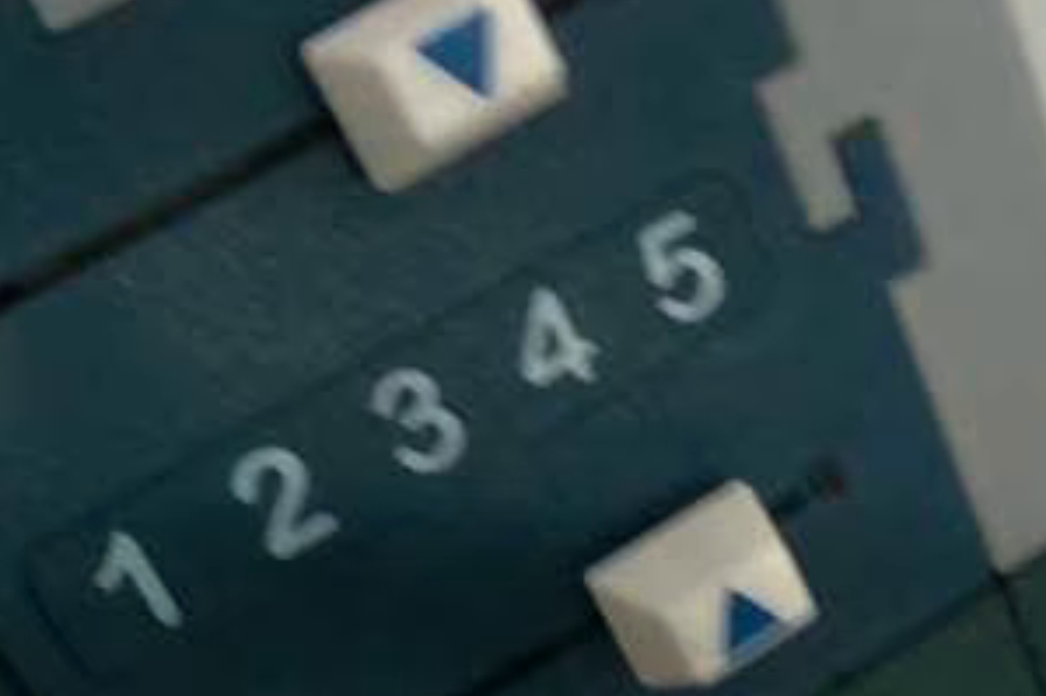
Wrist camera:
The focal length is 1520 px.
[INFO] width (the bottom slider): 0.019 m
[INFO] the bottom slider camera depth: 0.143 m
